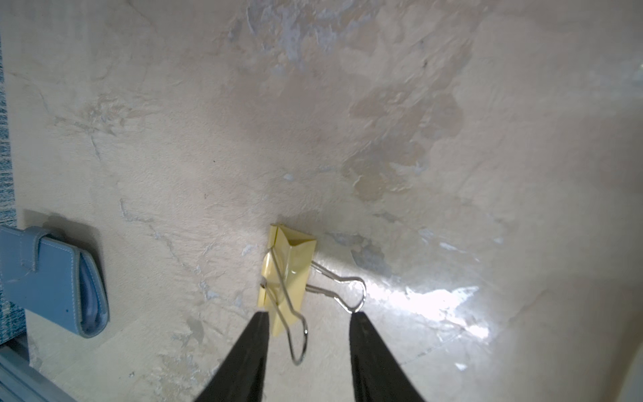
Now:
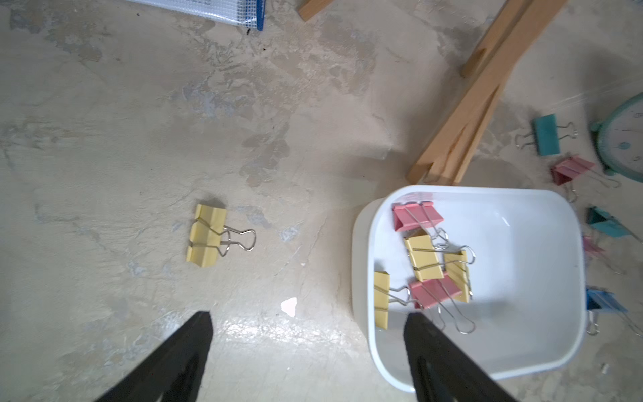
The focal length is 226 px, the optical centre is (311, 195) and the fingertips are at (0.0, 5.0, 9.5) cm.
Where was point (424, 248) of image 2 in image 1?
out of view
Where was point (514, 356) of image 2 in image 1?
out of view
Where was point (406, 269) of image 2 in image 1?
out of view
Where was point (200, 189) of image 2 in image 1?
[277, 197]
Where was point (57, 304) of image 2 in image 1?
[149, 305]
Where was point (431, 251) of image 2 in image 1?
out of view
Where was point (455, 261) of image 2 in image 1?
out of view
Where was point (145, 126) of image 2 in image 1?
[202, 92]
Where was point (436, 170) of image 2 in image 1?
out of view
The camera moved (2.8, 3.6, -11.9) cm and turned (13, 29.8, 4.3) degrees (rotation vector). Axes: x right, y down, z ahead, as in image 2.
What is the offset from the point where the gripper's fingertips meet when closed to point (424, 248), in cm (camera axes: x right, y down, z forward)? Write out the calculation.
In image 1: out of view, so can't triangulate
Depth: about 25.0 cm
Right of the camera: about 12.6 cm
Down from the camera: about 5.6 cm
Offset = (right, down, depth) - fingertips = (12.6, 5.6, 25.0) - (0.0, 5.0, 9.5) = (12.6, 0.6, 15.5) cm
Would the fingertips close on that exact spot? no
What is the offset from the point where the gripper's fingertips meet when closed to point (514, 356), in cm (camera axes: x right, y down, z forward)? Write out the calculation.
In image 1: out of view, so can't triangulate
Depth: about 22.4 cm
Right of the camera: about 20.3 cm
Down from the camera: about 15.1 cm
Offset = (right, down, depth) - fingertips = (20.3, 15.1, 22.4) - (0.0, 5.0, 9.5) = (20.3, 10.1, 12.9) cm
Would the fingertips close on that exact spot? no
